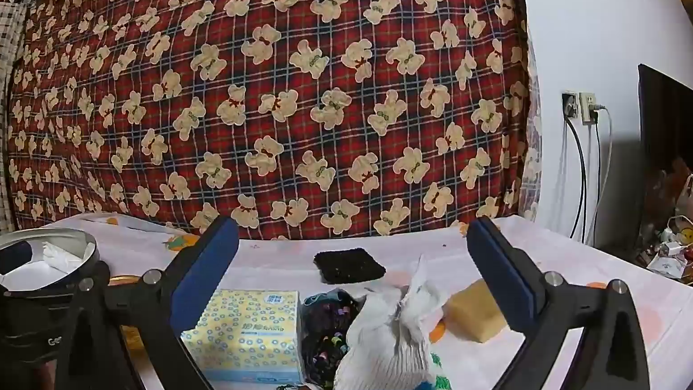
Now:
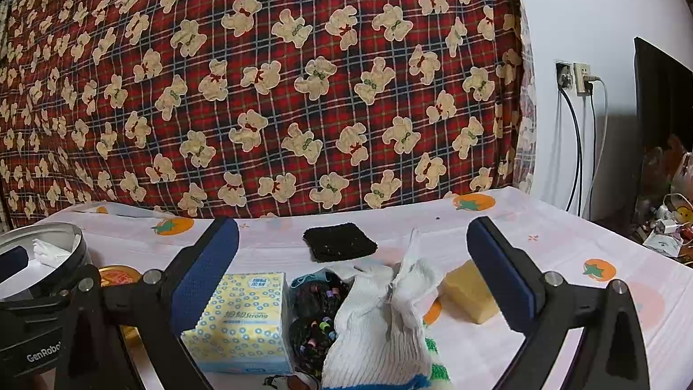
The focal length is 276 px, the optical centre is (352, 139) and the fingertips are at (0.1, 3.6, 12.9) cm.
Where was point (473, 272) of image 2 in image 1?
[477, 293]
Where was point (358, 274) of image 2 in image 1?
[368, 294]
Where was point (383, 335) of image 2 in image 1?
[391, 349]
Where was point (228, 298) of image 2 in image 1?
[245, 312]
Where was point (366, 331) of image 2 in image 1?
[375, 345]
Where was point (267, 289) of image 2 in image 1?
[282, 305]
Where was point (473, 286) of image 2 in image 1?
[476, 306]
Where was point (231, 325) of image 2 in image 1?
[248, 336]
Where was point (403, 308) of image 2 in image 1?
[411, 323]
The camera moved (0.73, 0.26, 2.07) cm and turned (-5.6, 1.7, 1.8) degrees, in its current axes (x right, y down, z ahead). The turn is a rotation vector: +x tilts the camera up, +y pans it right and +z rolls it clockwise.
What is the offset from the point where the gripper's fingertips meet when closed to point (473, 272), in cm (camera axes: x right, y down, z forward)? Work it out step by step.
In image 1: (477, 293)
Lens distortion: too large to triangulate
Estimated depth ≈ 22.6 cm
Right of the camera ≈ 11.7 cm
Down from the camera ≈ 12.8 cm
From the fingertips = (right, down, depth) - fingertips = (11.7, 12.8, 22.6) - (0.1, 3.6, 12.9) = (11.6, 9.2, 9.7) cm
Between the fingers? no
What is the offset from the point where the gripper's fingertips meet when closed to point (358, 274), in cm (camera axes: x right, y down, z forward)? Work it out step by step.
In image 1: (368, 294)
Lens distortion: too large to triangulate
Estimated depth ≈ 19.9 cm
Right of the camera ≈ 0.4 cm
Down from the camera ≈ 10.6 cm
From the fingertips = (right, down, depth) - fingertips = (0.4, 10.6, 19.9) - (0.1, 3.6, 12.9) = (0.3, 7.0, 7.0) cm
Between the fingers? no
